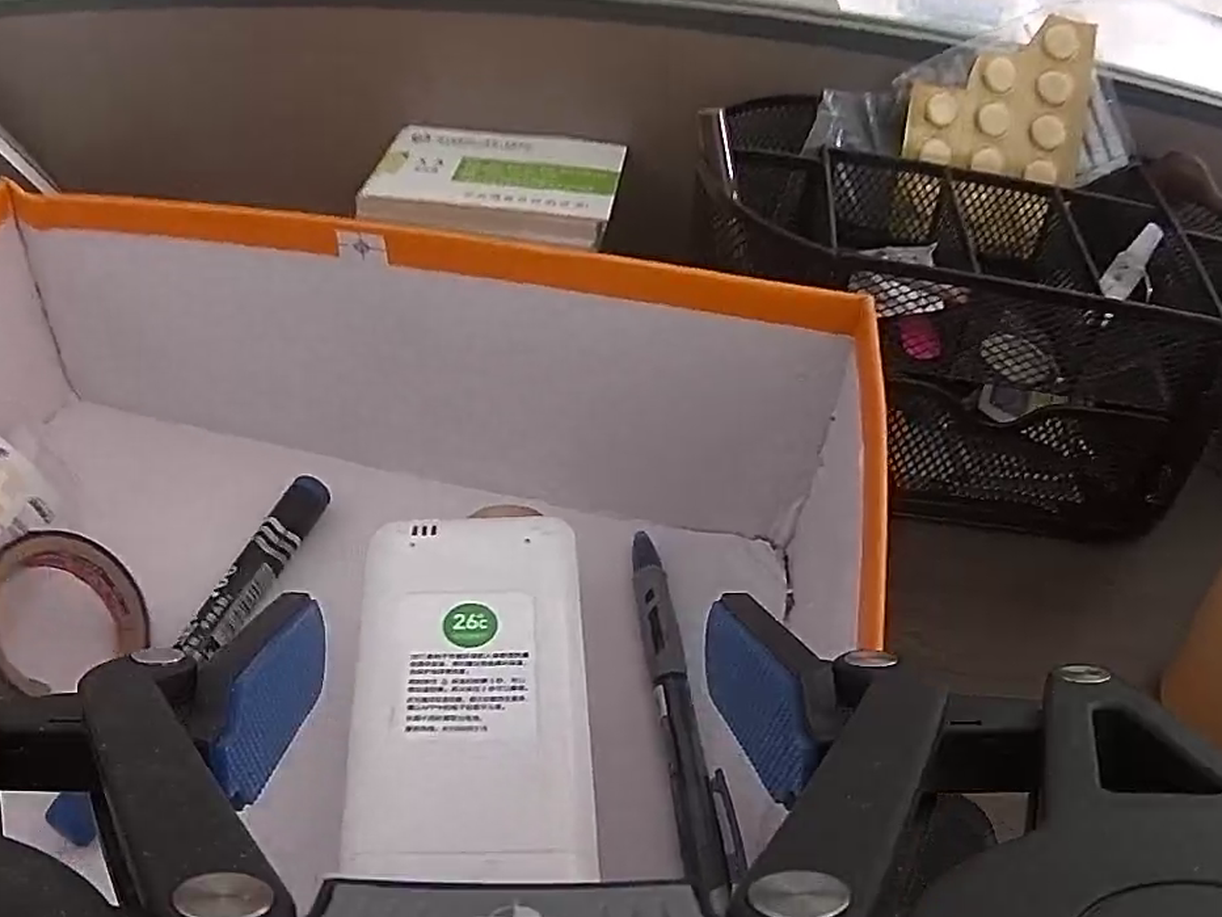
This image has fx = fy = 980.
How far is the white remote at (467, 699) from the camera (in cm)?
22.1
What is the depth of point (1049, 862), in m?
0.054
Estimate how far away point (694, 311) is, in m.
0.260
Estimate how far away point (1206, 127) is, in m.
0.302
